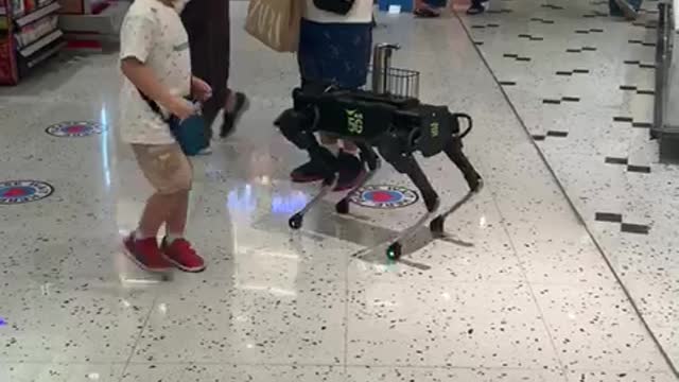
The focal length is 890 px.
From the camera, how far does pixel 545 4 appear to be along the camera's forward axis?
349 inches

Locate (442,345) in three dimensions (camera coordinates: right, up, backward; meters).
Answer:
(0.30, -0.44, -2.56)

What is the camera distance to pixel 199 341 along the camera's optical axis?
8.36 ft

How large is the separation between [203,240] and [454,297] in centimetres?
96

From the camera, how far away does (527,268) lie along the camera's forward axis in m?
3.06

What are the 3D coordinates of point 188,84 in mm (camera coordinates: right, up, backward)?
(-473, 334, -2781)

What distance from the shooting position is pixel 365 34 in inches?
142

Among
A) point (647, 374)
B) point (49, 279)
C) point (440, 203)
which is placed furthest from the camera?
point (440, 203)

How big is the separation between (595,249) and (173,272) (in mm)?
1514

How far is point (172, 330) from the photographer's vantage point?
261 cm

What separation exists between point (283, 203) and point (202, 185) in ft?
1.34

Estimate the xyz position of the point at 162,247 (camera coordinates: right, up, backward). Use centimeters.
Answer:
(-60, -19, -303)

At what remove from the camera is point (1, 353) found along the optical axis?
247 centimetres

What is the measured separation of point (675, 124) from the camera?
166 inches

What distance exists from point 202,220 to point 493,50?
153 inches

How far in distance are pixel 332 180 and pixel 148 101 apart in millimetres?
977

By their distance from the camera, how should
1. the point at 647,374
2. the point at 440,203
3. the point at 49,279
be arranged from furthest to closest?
the point at 440,203 > the point at 49,279 > the point at 647,374

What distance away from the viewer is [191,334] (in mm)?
2584

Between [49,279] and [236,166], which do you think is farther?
[236,166]

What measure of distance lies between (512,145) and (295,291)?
6.32 feet

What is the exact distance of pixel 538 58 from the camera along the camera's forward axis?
6547mm

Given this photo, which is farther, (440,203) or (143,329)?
(440,203)

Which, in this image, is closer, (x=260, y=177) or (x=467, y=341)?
(x=467, y=341)
